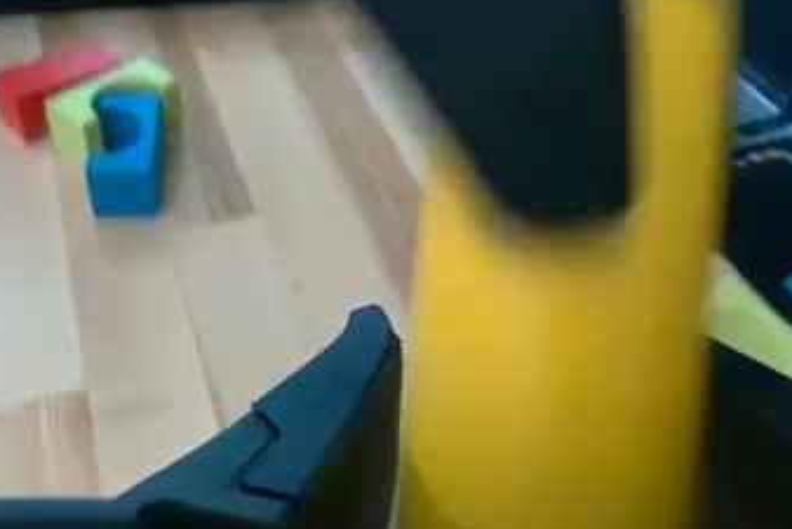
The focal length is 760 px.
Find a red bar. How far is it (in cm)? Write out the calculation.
Pixel: (31, 81)
Edge pixels: (2, 120), (84, 42)
Apparent span = sqrt((84 - 2)**2 + (120 - 42)**2) = 113 px
Real span ~ 5.9 cm
Distance = focal length * real span / apparent span = 760 * 5.9 / 113 = 39.7 cm
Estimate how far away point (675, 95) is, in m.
0.068
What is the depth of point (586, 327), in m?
0.071
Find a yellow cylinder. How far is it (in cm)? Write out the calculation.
Pixel: (560, 360)
Edge pixels: (418, 276), (702, 303)
Apparent span = sqrt((702 - 418)**2 + (303 - 276)**2) = 285 px
Real span ~ 2.9 cm
Distance = focal length * real span / apparent span = 760 * 2.9 / 285 = 7.7 cm
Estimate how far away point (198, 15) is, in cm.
50.9
